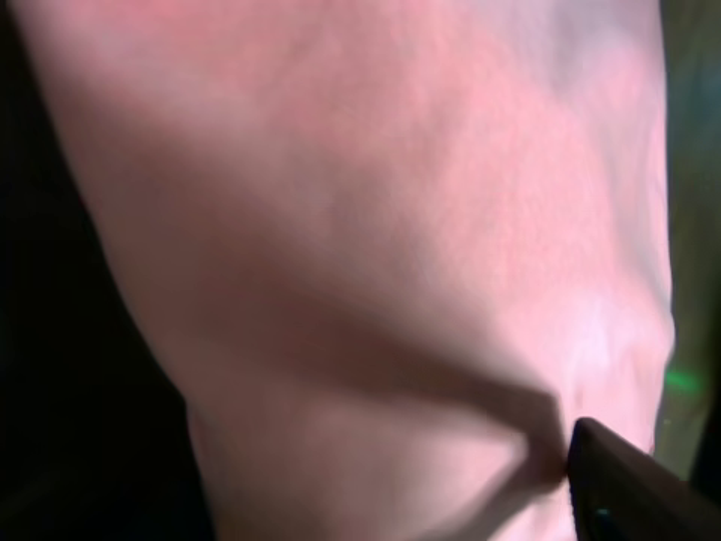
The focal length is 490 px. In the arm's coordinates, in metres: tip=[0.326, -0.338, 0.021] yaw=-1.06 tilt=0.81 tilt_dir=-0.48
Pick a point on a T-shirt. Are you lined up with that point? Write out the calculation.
T-shirt: at (361, 226)
Going straight down, the gripper lands at: (389, 443)
Error right in the picture ≈ -0.005 m
Error up in the picture ≈ 0.043 m
Picture right, in the arm's axes = (cos(yaw), sin(yaw)) = (cos(-1.06), sin(-1.06)) = (0.489, -0.872)
Picture up, in the arm's axes = (-sin(yaw), cos(yaw)) = (0.872, 0.489)
Move = error right · picture right + error up · picture up = -0.005 · (0.489, -0.872) + 0.043 · (0.872, 0.489) = (0.035, 0.025) m
Goal = tip + move = (0.326, -0.338) + (0.035, 0.025) = (0.361, -0.313) m
Distance to move = √(0.035² + 0.025²) = 0.043 m
Lined up (within 0.02 m)? 0.043 ≥ 0.02, so no
